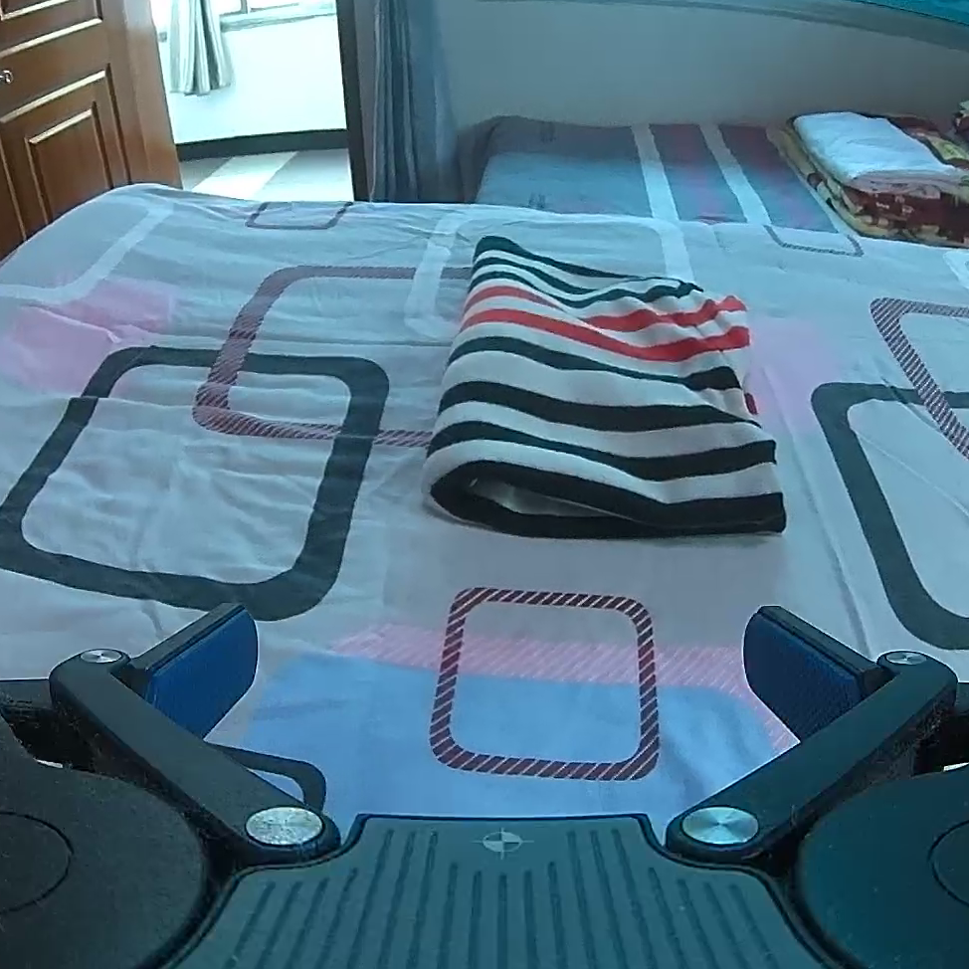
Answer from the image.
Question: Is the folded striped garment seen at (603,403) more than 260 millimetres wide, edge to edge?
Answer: no

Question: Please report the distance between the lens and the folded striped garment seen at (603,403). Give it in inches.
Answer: 17.8 inches

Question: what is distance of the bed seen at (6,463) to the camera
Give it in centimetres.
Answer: 44.0 centimetres

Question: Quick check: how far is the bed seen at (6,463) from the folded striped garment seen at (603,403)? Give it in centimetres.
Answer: 41.1 centimetres

